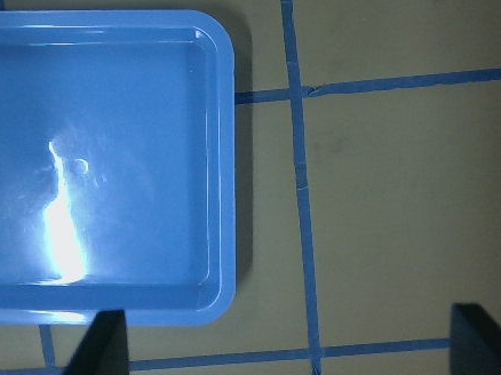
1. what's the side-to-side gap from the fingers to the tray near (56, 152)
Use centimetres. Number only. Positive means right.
-18.0
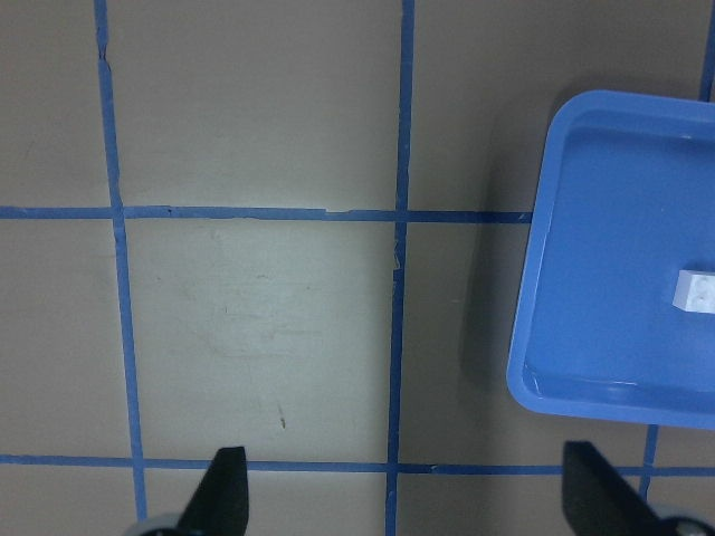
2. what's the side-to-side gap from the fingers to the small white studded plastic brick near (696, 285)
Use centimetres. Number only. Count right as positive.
26.9
